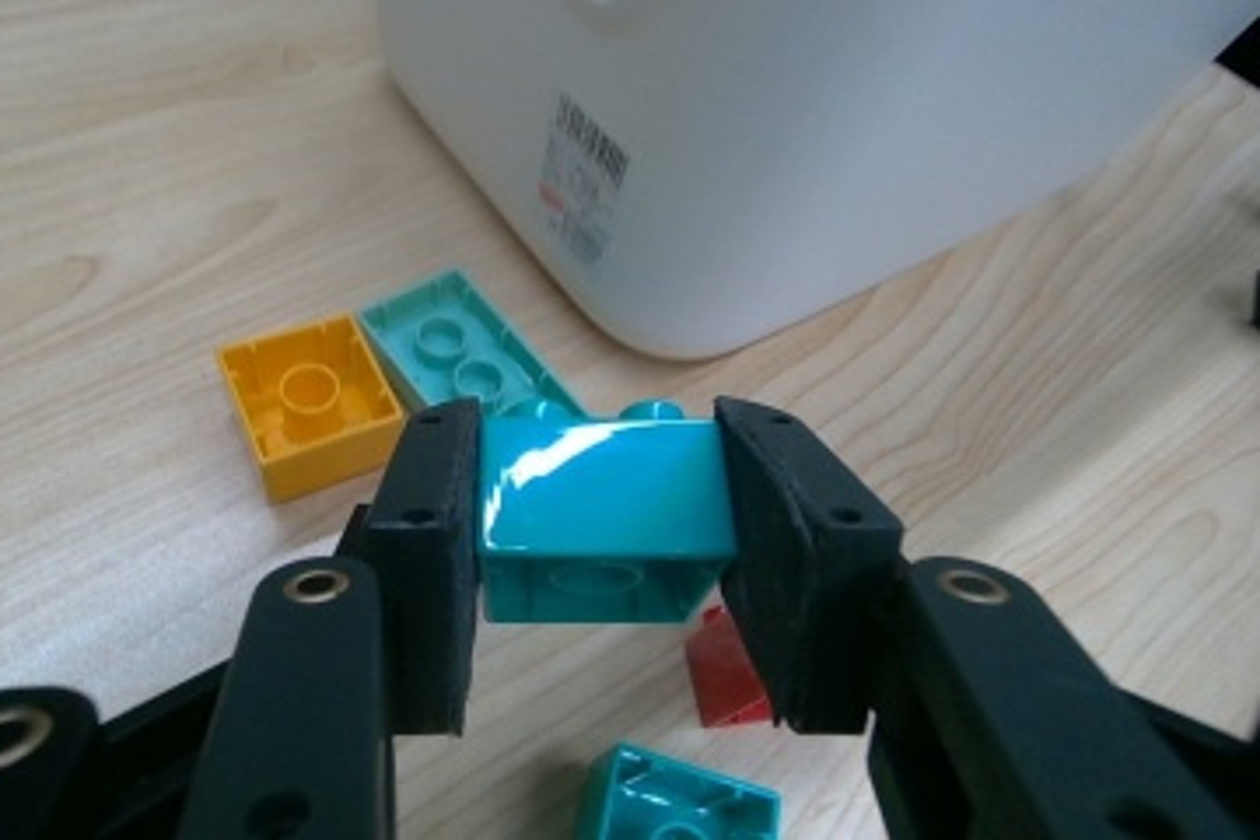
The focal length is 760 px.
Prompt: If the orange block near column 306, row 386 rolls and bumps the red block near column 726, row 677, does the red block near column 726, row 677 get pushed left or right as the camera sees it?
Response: right

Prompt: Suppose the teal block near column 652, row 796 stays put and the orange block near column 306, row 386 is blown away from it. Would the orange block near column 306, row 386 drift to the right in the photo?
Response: no

